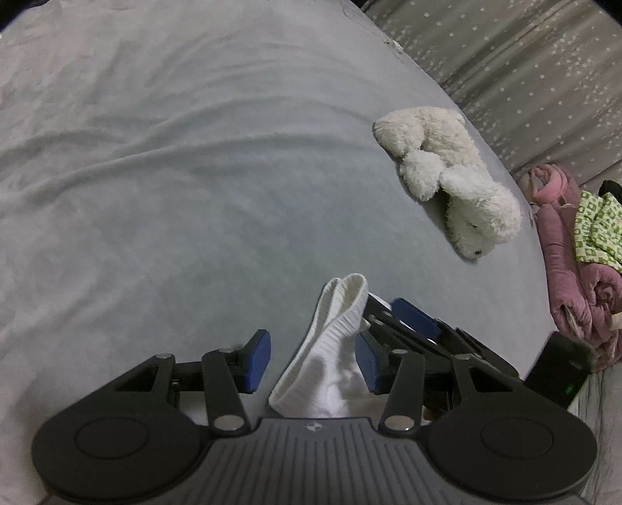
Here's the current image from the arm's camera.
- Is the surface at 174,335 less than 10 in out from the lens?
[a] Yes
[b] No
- [a]
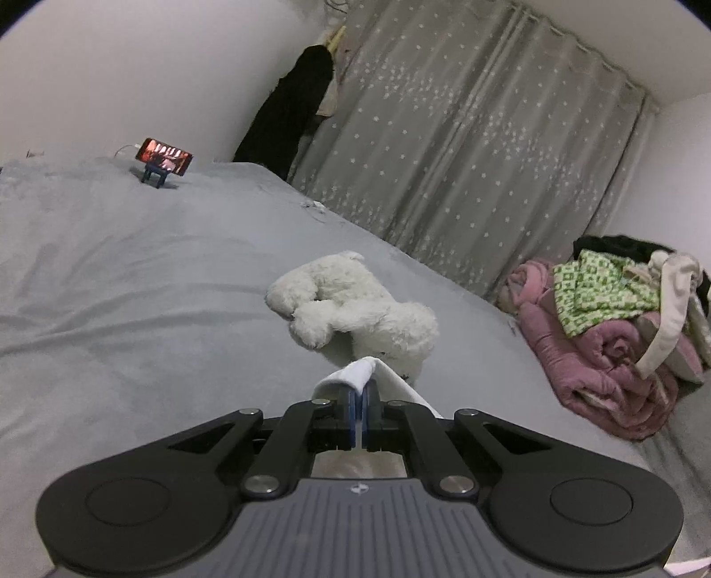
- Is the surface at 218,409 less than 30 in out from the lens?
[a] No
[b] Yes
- [b]
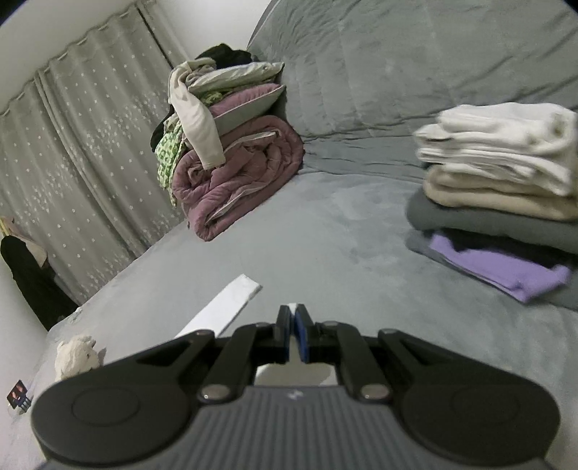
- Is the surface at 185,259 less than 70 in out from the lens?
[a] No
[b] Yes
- [b]
